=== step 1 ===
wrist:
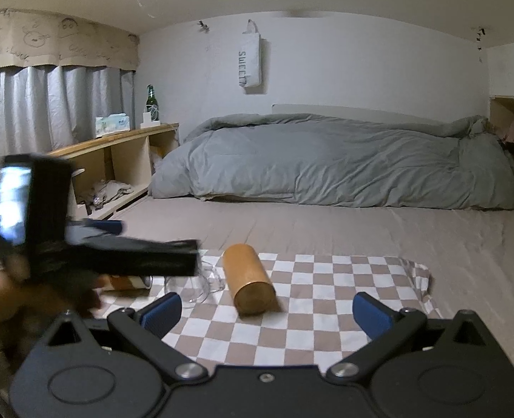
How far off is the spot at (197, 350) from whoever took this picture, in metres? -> 0.334 m
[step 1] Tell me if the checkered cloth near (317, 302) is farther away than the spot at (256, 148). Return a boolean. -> false
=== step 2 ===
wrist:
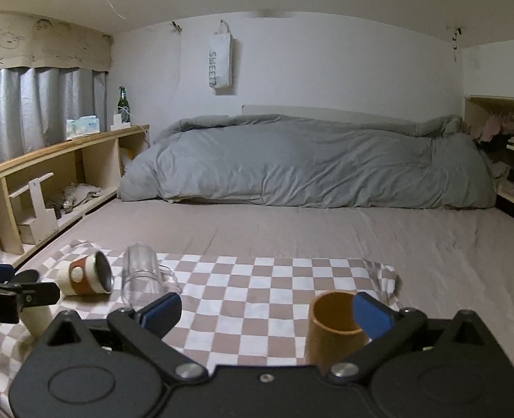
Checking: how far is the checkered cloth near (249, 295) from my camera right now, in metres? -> 0.453 m
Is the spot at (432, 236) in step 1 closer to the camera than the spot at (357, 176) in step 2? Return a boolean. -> true
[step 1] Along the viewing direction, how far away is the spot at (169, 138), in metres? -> 1.528 m
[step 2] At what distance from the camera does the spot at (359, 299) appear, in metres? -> 0.112 m
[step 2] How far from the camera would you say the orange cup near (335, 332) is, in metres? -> 0.220 m
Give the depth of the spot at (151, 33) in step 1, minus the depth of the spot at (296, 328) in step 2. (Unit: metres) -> 0.963 m
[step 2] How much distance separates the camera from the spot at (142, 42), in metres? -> 1.281 m
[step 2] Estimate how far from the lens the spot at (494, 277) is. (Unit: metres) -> 0.529 m
